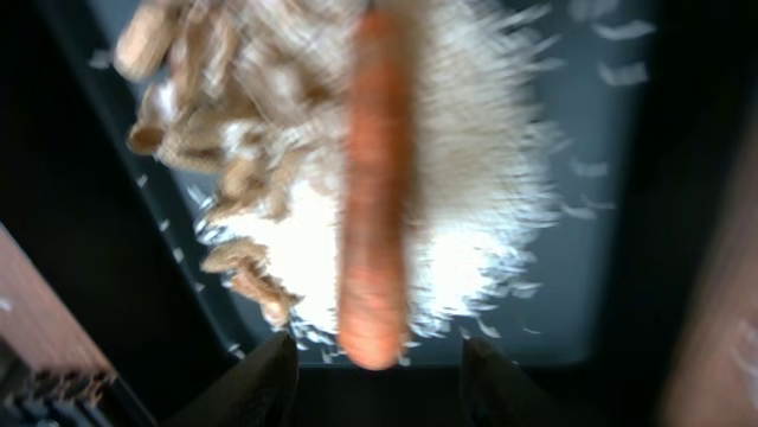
**Question:** Does the ray from the fingers go within 2 cm of the carrot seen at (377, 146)?
**Answer:** no

